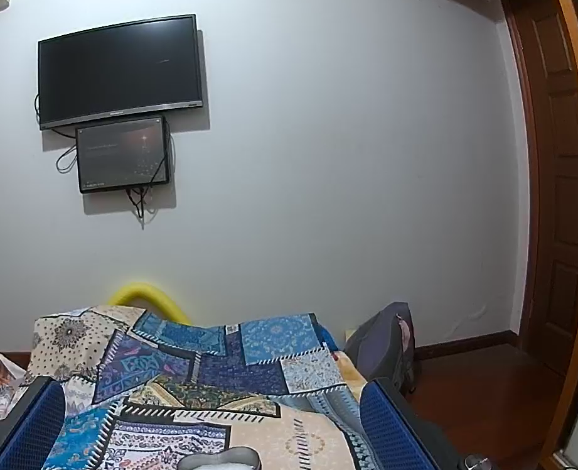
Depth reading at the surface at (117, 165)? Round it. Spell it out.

One hundred forty-six centimetres

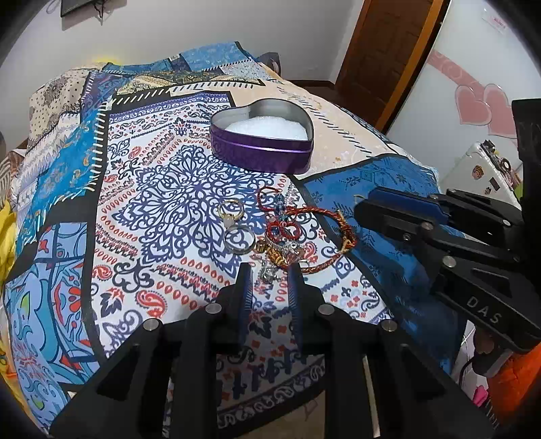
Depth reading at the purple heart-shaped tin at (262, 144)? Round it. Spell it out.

Sixteen centimetres

